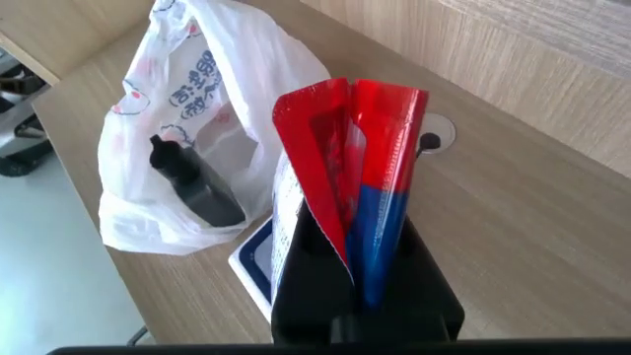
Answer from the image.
With an aperture of 2 cm, is the gripper too narrow for the dark pump bottle?
(A) No
(B) Yes
B

From the dark pump bottle @ (x=202, y=188) to the bag @ (x=220, y=62): what is the 3D move in camera-relative left/right, up/down and forward/back?
(A) right 0.5 cm, up 13.6 cm and forward 4.1 cm
(B) right 0.5 cm, down 13.6 cm and forward 4.1 cm
A

